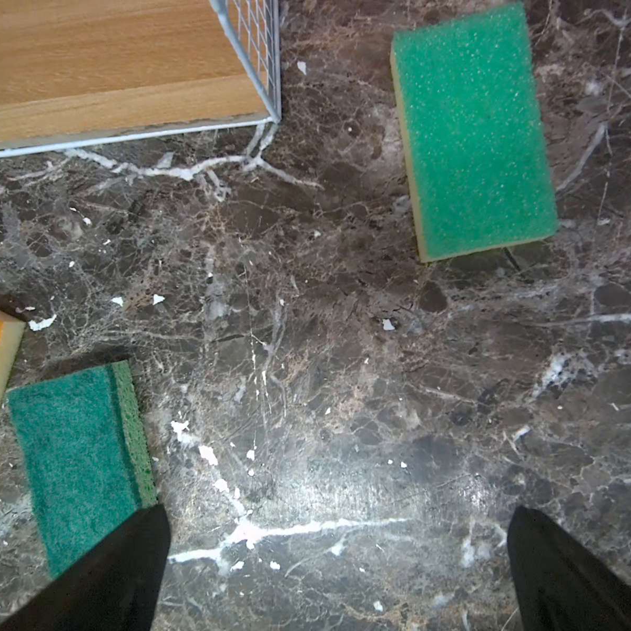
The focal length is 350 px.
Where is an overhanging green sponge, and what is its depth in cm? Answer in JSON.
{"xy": [74, 415], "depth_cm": 21.8}
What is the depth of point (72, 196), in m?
0.240
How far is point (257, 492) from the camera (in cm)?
22.6
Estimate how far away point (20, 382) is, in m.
0.245
